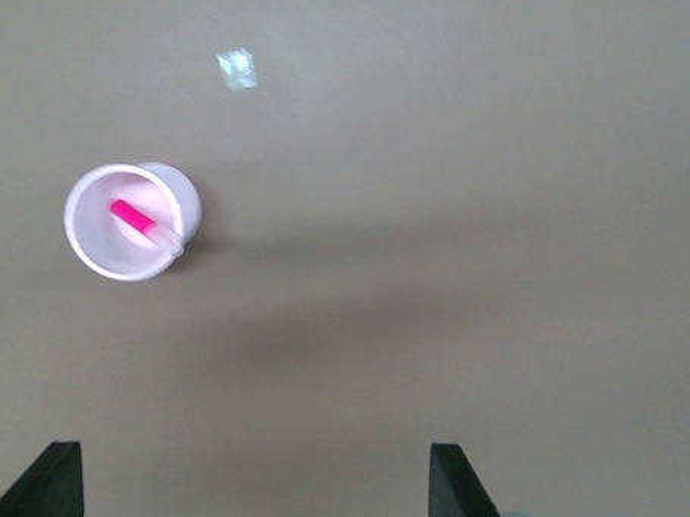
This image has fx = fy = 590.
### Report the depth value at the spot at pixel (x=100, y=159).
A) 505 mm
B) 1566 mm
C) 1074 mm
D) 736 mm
A

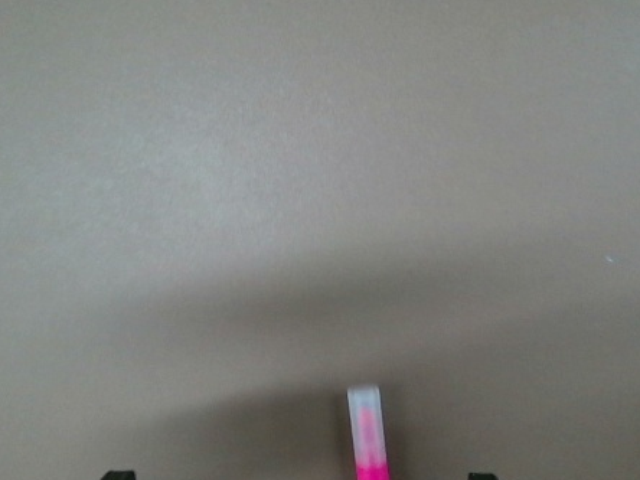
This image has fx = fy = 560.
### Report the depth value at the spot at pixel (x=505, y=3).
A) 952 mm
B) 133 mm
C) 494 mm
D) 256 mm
D

